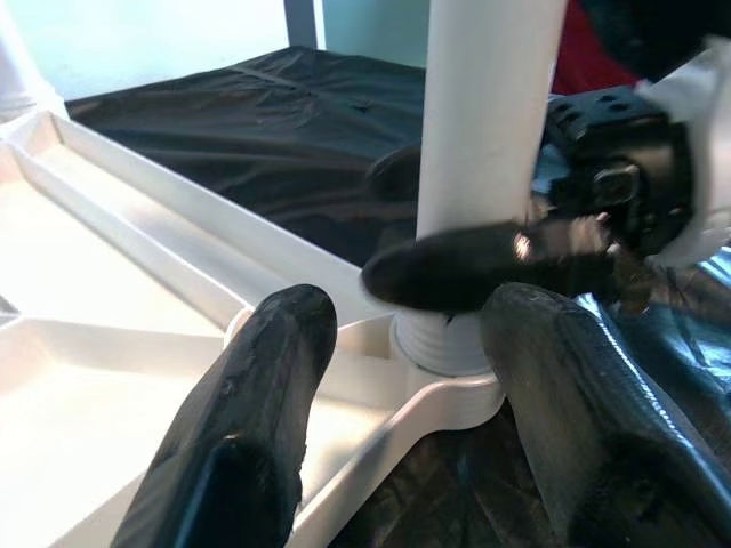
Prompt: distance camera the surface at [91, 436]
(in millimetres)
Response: approximately 163 millimeters

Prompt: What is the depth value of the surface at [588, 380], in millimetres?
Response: approximately 62 millimeters

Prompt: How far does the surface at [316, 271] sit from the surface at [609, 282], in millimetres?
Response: approximately 124 millimeters

